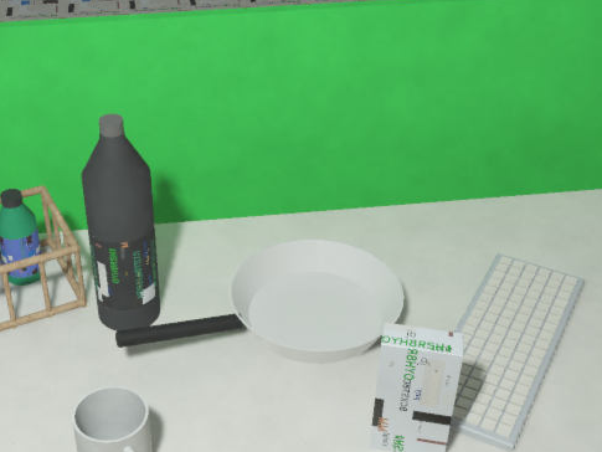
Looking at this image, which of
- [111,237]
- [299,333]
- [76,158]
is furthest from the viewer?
[76,158]

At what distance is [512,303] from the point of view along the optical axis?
1386 mm

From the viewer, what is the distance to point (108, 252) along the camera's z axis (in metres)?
1.25

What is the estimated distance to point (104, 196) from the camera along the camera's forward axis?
1.20 m

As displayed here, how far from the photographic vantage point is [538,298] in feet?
4.58

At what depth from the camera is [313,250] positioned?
56.87 inches

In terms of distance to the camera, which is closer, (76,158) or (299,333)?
(299,333)

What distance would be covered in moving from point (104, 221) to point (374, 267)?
40.6 cm

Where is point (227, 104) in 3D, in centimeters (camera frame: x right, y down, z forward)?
(-12.1, -20.0, 161.2)

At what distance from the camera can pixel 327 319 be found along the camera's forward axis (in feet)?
4.47

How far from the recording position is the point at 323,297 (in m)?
1.40

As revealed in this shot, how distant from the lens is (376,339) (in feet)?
4.24

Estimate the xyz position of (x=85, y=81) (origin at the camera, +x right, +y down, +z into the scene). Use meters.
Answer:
(-0.343, -0.230, 1.540)

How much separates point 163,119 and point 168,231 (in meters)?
0.20

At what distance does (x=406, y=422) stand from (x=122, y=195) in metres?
0.44

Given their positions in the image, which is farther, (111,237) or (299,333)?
(299,333)

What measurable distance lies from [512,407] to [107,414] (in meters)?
0.50
